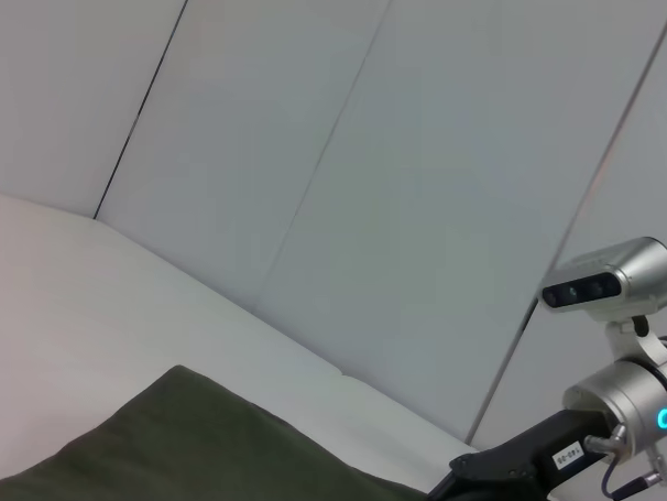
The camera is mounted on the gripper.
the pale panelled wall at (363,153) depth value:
1003 mm
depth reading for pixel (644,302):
517 mm
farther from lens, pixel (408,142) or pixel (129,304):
pixel (408,142)
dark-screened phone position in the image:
can't see any dark-screened phone
